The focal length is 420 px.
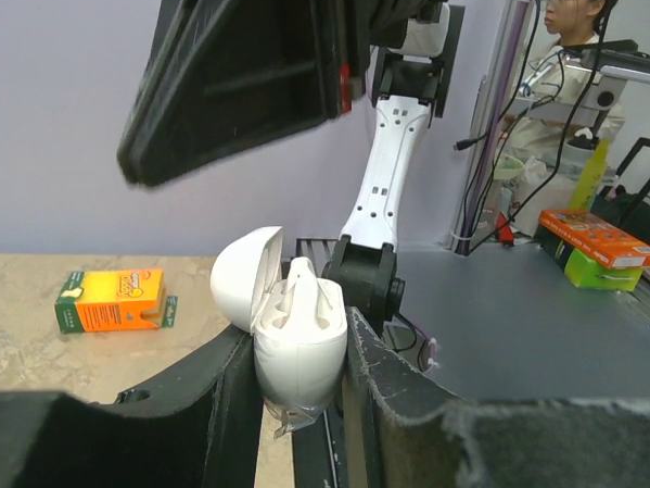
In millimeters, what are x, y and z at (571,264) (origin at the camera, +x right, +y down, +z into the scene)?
(429, 36, 727)

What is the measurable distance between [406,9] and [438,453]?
24.4 centimetres

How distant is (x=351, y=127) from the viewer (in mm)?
694

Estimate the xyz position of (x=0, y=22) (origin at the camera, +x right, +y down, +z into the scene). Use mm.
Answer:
(-435, -297, 569)

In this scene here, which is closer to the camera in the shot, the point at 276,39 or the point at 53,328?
the point at 276,39

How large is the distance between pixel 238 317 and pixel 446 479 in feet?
0.25

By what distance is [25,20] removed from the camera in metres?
0.57

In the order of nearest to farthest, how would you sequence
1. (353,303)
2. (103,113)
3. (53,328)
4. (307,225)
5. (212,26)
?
(212,26) → (353,303) → (53,328) → (103,113) → (307,225)

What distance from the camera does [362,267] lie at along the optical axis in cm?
44.1

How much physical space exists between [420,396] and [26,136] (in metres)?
0.76

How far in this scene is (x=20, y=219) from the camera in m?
0.69

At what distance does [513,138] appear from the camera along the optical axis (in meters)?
0.75

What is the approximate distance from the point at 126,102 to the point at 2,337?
0.36 metres

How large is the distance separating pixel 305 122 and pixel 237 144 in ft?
0.11

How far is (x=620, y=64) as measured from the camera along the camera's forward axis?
1.619 feet

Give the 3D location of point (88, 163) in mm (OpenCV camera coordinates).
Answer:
(-373, -127, 666)

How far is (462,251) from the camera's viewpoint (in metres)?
0.78

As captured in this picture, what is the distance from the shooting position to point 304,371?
0.10 m

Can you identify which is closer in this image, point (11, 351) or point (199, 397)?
point (199, 397)

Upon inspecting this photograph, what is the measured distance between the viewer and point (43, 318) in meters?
0.54

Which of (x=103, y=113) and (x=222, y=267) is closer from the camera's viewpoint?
(x=222, y=267)

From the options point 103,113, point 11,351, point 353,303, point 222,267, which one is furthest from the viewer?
point 103,113

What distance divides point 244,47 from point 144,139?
0.05 m
